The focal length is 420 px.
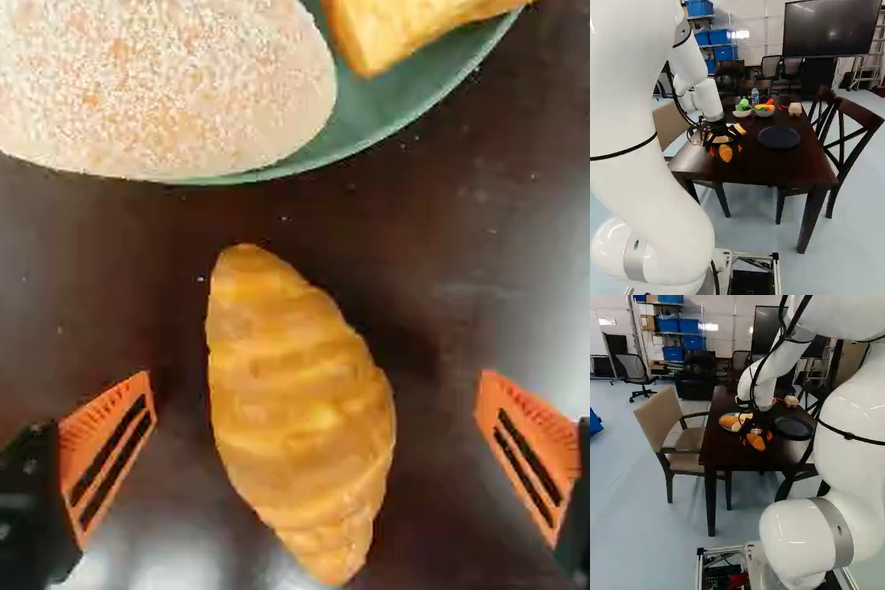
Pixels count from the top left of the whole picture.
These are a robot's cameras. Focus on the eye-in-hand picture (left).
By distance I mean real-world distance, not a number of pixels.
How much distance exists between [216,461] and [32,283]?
10.7 cm

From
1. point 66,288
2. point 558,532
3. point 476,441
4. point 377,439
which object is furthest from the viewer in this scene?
point 476,441

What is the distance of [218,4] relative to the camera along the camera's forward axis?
10.0 centimetres

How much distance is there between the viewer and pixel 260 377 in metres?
0.142

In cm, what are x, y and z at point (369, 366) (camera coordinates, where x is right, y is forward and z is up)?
(2.8, 15.7, -2.7)

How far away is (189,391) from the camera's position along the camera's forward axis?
0.600ft

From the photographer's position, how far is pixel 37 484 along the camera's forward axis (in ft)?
0.355

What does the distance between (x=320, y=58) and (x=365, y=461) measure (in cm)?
13.2

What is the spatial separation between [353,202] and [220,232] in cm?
5.5

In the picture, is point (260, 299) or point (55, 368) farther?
point (55, 368)

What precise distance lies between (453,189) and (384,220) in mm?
31

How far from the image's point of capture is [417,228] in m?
0.172

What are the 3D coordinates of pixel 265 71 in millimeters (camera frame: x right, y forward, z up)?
(-7, 108, 57)

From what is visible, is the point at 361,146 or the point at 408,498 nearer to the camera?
the point at 361,146

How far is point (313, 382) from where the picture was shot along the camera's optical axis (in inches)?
5.57

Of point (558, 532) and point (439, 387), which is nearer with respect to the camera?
point (558, 532)

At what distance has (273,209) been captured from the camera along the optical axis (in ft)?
0.551

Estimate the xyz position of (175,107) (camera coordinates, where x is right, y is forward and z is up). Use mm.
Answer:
(-28, 102, 45)

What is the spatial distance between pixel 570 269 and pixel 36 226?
22.0cm

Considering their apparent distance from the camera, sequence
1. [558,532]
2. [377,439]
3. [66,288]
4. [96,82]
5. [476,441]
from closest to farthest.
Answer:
[96,82], [558,532], [377,439], [66,288], [476,441]

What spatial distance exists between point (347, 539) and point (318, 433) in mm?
56

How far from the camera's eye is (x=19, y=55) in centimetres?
9.5

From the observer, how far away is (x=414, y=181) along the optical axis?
0.167m
